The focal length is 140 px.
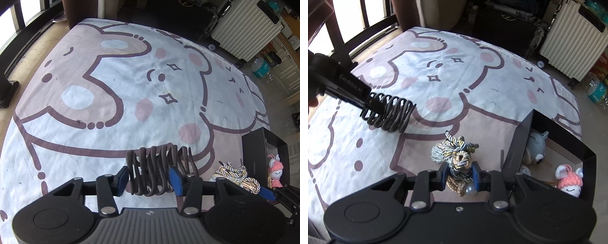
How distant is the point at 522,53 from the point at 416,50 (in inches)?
24.72

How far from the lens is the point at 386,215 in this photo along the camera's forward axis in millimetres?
44

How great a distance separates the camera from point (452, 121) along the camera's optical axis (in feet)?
0.85

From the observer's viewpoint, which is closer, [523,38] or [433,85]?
[433,85]

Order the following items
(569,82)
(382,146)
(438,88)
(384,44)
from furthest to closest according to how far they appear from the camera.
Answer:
(569,82)
(384,44)
(438,88)
(382,146)

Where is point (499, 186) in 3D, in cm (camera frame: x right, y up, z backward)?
(2.2, -3.1, -7.3)

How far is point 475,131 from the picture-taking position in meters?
0.26

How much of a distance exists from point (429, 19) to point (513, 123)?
512 mm

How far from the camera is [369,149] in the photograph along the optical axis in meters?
0.21

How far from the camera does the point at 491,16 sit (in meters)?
0.56

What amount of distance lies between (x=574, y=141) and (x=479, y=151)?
7.73 inches

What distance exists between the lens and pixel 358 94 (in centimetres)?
11.1

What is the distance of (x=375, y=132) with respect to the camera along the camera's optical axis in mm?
230

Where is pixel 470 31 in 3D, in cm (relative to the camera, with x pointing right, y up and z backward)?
(6.1, 59.2, -67.8)

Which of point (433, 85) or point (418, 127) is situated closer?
point (418, 127)

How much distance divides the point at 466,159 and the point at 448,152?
0.068 feet

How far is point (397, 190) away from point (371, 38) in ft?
2.44

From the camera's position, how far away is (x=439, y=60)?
1.122 ft

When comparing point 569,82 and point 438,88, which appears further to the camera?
point 569,82

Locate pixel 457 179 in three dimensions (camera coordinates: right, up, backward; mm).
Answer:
(-3, -47, -131)

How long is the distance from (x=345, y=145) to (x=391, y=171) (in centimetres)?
12.5

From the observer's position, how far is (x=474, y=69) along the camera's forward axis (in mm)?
338

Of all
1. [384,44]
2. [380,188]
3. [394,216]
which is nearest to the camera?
[394,216]
